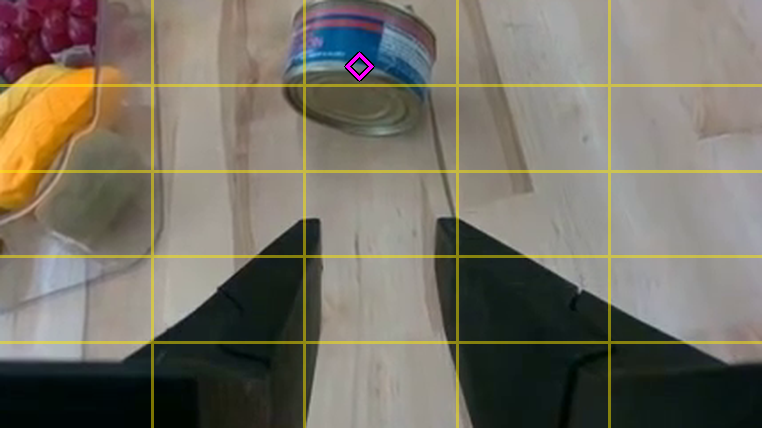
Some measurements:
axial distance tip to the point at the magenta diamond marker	18.7 cm
